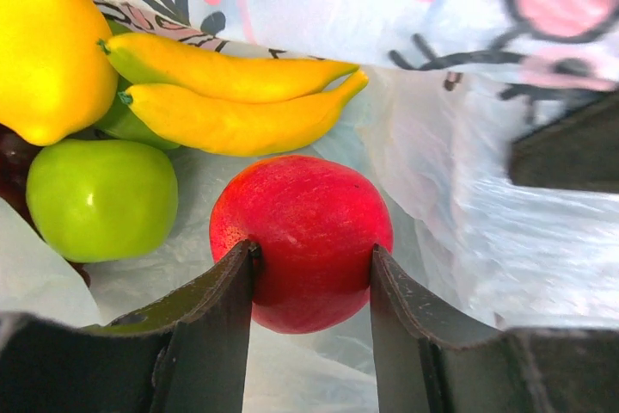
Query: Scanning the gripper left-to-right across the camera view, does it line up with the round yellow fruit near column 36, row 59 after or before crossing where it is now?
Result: before
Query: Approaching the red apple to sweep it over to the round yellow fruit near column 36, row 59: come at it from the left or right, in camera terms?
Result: right
